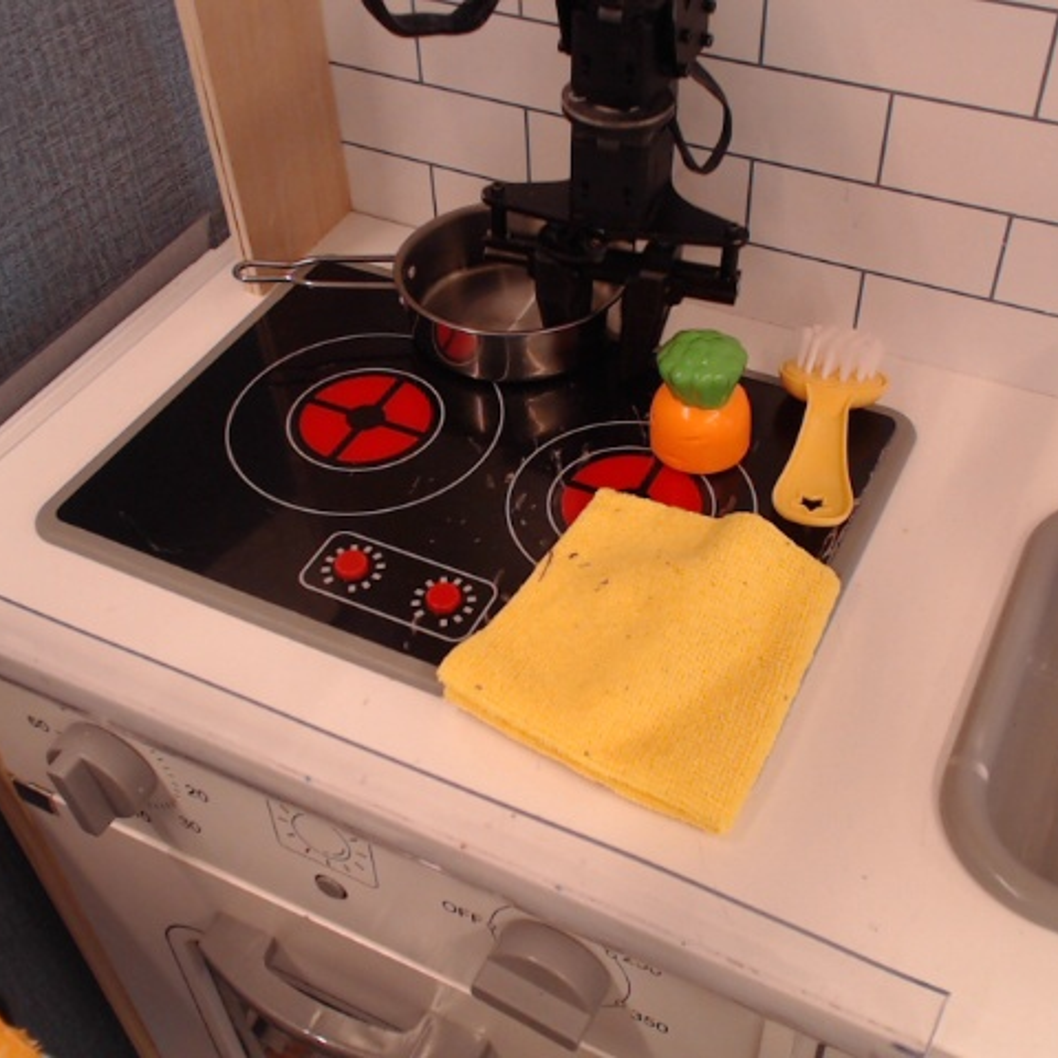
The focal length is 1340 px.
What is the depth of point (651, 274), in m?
0.503
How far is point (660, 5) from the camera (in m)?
0.450
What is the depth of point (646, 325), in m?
0.517
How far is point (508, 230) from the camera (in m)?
0.525
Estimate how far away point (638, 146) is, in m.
0.472
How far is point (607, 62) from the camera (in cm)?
45.5
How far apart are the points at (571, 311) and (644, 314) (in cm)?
3.4
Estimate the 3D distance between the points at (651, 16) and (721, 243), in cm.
8.6
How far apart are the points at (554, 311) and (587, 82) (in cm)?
9.5
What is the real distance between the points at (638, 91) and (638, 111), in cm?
0.7
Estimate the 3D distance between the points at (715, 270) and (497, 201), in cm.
8.7
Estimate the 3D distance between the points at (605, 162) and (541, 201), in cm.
3.8
